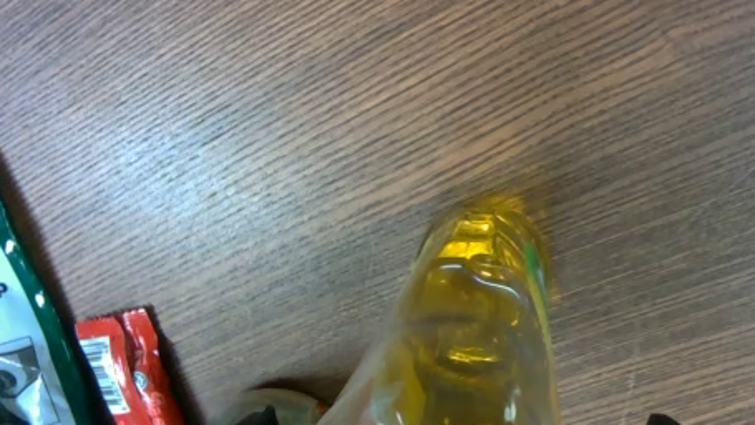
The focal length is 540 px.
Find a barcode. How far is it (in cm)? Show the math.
Pixel: (93, 346)
Edges: (93, 338), (115, 413)
Size in pixels = √((115 − 93)² + (413 − 338)²) = 78 px
Physical size ≈ 3.2 cm
Distance = focal length × physical size / size in pixels = 540 × 3.2 / 78 = 22.2 cm
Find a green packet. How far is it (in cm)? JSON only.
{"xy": [5, 367], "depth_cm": 21.4}
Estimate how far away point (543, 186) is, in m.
0.182
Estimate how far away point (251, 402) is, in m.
0.205
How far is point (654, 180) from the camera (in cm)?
17.7
